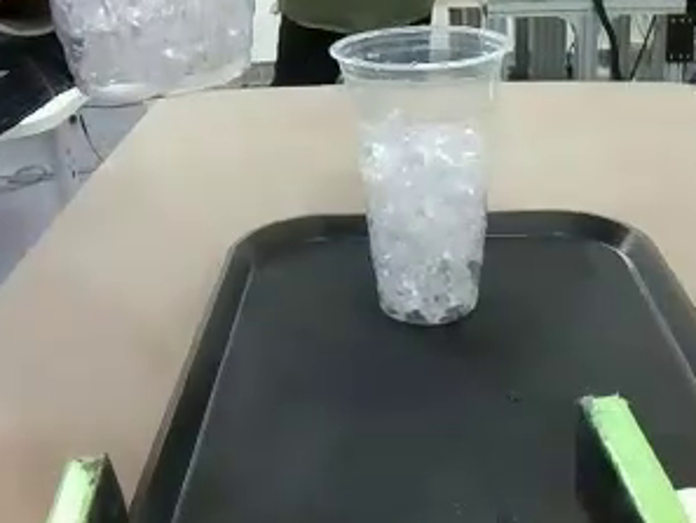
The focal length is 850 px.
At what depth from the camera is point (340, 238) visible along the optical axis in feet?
1.844

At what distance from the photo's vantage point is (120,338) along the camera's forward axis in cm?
46.5

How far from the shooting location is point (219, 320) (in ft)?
1.510

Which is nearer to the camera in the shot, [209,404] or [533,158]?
[209,404]

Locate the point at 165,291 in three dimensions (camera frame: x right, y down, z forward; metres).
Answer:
(-0.111, 0.019, 0.508)

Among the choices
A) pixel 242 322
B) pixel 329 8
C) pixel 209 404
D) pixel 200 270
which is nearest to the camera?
pixel 209 404

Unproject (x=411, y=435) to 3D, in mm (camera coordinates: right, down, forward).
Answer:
(29, 79, 381)

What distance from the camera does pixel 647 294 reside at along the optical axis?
0.475 meters

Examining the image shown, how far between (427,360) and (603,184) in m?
0.271

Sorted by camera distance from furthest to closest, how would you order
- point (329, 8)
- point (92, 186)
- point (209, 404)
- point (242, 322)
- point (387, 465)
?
point (329, 8)
point (92, 186)
point (242, 322)
point (209, 404)
point (387, 465)

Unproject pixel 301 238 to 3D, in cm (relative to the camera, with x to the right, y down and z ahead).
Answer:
(-3.1, -1.5, 55.8)

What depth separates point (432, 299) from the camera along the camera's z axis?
17.75 inches

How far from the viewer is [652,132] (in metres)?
0.726

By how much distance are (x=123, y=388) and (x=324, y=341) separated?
0.110 m

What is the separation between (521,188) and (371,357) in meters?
0.240

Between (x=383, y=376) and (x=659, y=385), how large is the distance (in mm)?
139

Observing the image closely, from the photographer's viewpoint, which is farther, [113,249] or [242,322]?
[113,249]

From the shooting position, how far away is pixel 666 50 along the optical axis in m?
2.301

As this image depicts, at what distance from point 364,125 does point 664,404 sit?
20.1 cm

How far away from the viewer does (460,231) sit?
0.432m

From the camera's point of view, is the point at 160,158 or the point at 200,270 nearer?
the point at 200,270

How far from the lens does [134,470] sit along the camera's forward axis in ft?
1.198

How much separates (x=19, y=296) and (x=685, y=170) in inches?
19.95
